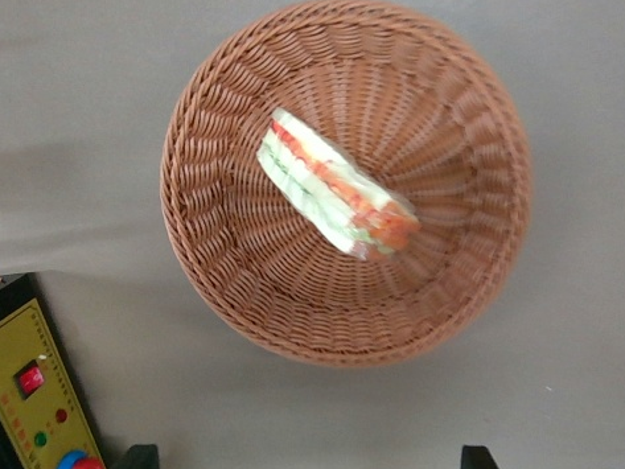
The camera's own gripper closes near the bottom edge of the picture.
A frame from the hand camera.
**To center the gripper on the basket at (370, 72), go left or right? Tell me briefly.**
It's right for the basket at (370, 72).

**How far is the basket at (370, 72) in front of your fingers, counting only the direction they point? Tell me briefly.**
28.0 cm more.

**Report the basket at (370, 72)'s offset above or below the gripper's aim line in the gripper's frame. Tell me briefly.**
That's 18.3 cm up, gripper frame.

